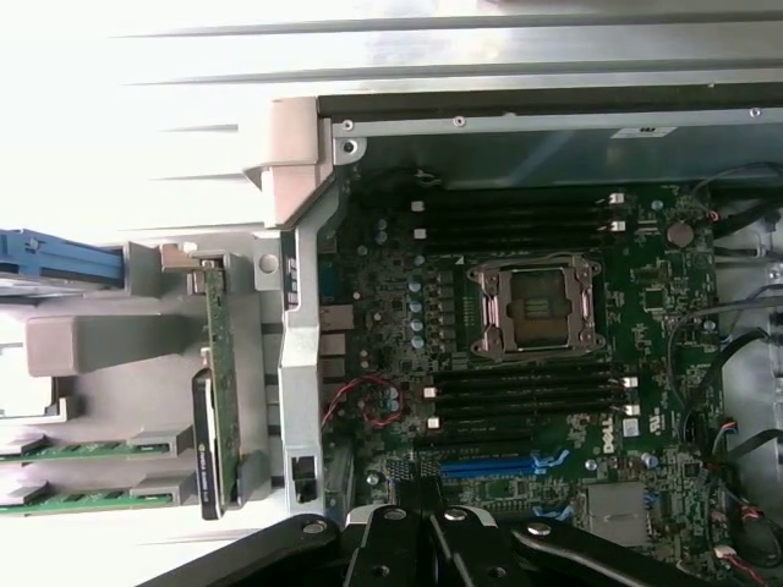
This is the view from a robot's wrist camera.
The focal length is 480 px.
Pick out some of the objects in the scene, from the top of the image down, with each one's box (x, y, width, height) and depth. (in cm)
- green computer motherboard: [319, 186, 398, 389], 35.4 cm
- green RAM stick: [0, 441, 169, 21], 34.7 cm
- green RAM stick: [0, 489, 173, 27], 34.5 cm

